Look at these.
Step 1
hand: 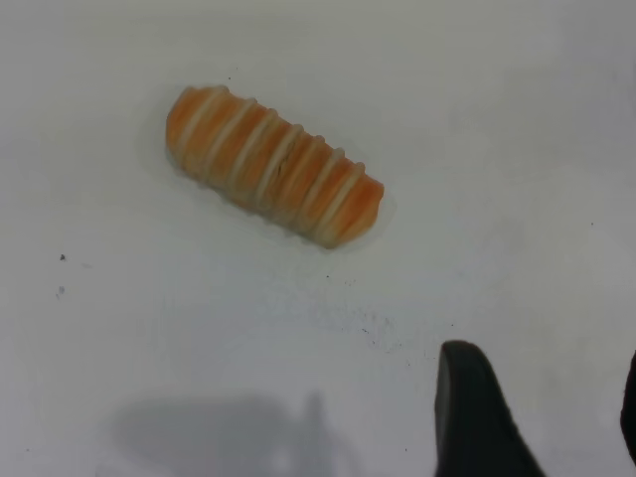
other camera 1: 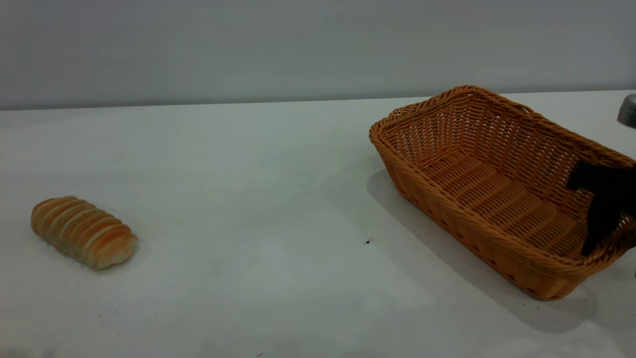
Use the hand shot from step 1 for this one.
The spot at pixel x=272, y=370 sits 343 mm from the camera.
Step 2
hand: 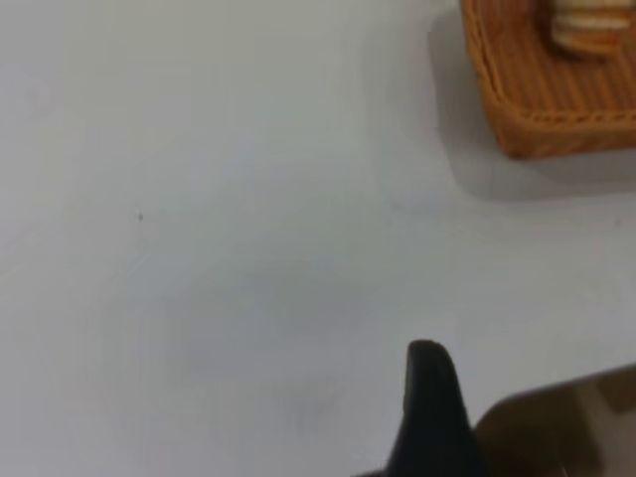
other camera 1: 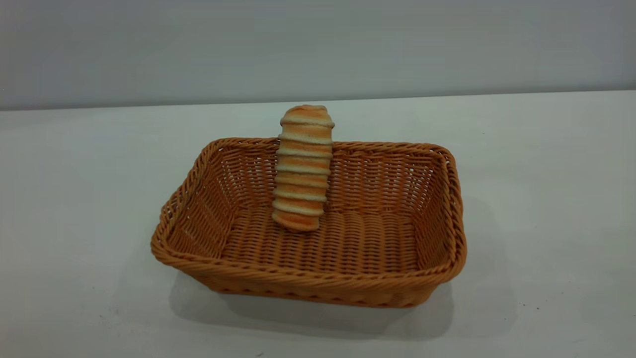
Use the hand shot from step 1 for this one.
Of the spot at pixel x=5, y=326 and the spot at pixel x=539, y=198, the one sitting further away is the spot at pixel x=539, y=198.
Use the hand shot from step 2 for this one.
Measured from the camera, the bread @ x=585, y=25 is 485 mm away.
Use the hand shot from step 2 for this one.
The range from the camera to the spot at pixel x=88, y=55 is 557 mm.
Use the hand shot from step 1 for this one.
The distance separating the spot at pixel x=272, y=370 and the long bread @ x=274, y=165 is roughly 115 mm.
